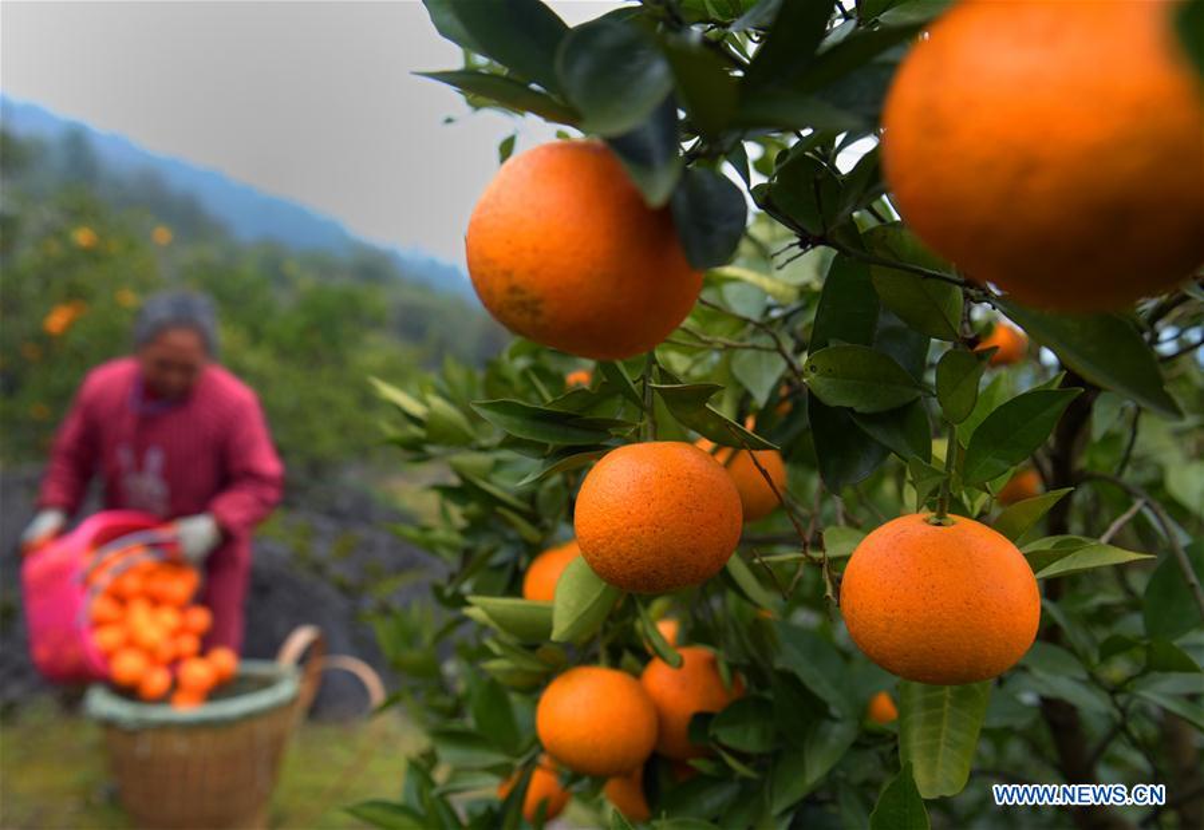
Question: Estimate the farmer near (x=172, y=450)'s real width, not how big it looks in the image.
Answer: about 2.0ft

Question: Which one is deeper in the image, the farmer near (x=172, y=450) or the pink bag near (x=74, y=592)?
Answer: the farmer

